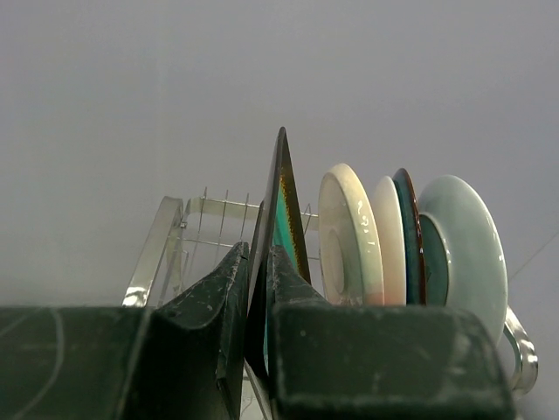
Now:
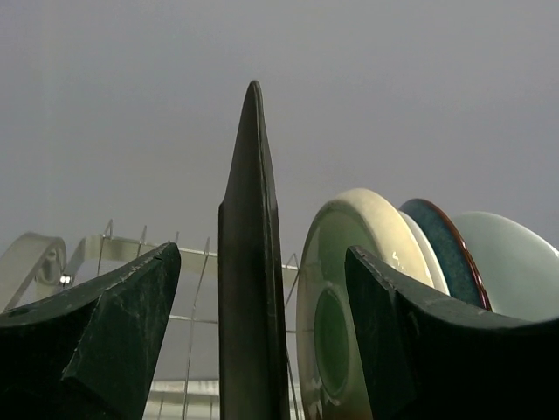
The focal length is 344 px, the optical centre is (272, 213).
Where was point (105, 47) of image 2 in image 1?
[195, 73]
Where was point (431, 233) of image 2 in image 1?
[401, 189]
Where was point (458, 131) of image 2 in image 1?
[464, 106]
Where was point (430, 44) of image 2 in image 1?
[431, 42]
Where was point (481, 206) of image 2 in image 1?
[493, 166]
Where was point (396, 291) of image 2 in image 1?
on the gripper
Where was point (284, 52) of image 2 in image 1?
[316, 62]
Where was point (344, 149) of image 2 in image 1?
[367, 127]
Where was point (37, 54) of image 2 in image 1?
[154, 83]
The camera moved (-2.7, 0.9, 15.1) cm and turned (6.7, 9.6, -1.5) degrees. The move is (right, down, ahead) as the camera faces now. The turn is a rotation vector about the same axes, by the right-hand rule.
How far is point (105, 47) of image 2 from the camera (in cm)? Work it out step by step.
Match in image 1: (195, 73)
Lens distortion: small
Without the rotation = (195, 73) rotated by (-6.7, -9.6, 1.5) degrees = (139, 109)
Disparity in y = 109 - 47 = 62 px
Pixels from centre = 109 - 213 = -104 px
Depth = (focal length * move down - pixels from centre * move ahead) / disparity = (344 * 0.9 - (-104) * 15.1) / 62 = (309.6 - (-1570.4)) / 62 = 1880 / 62 = 30.3 cm
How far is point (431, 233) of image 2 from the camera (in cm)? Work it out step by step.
Match in image 1: (401, 189)
Lens distortion: small
Without the rotation = (401, 189) rotated by (-6.7, -9.6, 1.5) degrees = (339, 232)
Disparity in x = 339 - 431 = -92 px
Pixels from centre = 339 - 272 = 67 px
Depth = (focal length * move right - pixels from centre * move ahead) / disparity = (344 * (-2.7) - 67 * 15.1) / (-92) = (-928.8 - 1011.7) / (-92) = -1940.5 / (-92) = 21.1 cm
